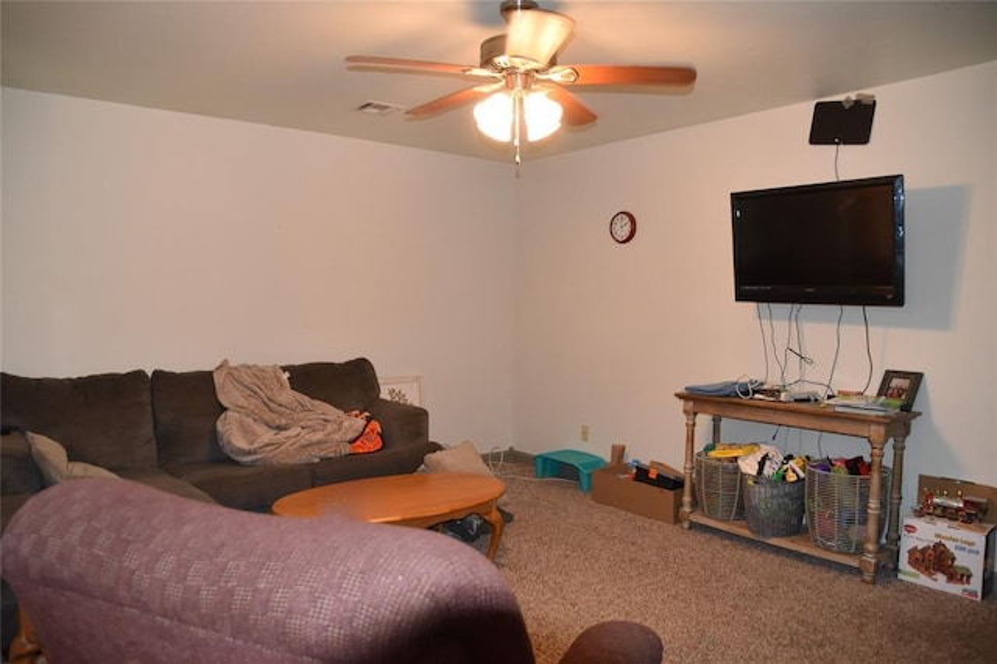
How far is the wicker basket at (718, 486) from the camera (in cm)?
384.8
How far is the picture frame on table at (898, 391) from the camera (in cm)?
348.6
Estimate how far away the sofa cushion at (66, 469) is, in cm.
283.2
